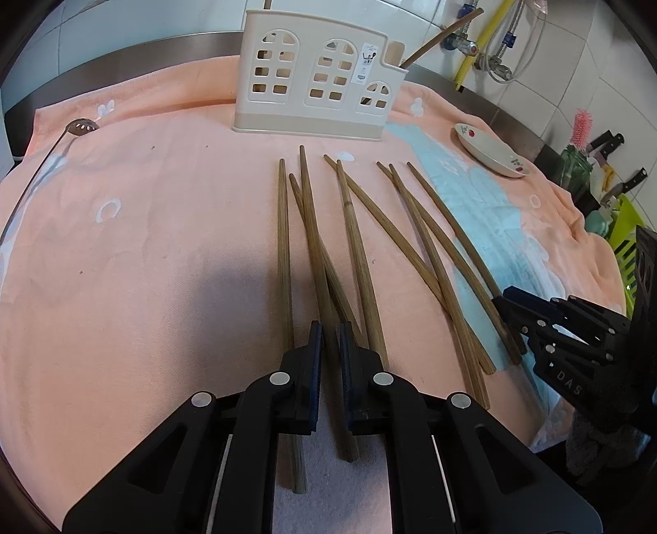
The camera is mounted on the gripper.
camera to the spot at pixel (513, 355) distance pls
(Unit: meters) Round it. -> 0.15 meters
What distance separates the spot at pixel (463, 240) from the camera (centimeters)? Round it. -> 21 centimeters
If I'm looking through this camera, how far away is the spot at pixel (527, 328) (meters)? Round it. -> 0.13 meters
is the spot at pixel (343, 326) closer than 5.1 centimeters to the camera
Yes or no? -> no
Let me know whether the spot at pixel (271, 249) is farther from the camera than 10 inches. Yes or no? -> no
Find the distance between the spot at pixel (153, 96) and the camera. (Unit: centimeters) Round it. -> 22 centimeters
